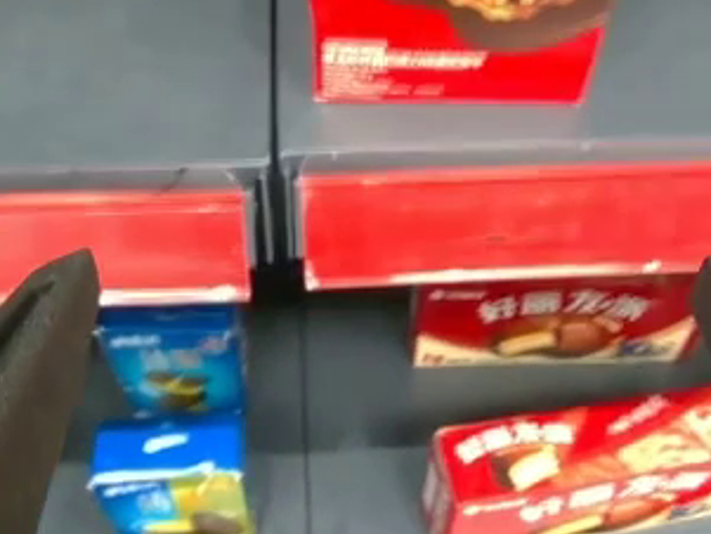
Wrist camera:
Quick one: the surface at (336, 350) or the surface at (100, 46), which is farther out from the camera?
surface at (336, 350)
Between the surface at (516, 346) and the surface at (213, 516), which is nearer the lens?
surface at (213, 516)
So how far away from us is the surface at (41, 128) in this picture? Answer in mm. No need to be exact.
277
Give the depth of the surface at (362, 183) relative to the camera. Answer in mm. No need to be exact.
261
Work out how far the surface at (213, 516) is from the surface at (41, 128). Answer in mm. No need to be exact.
336
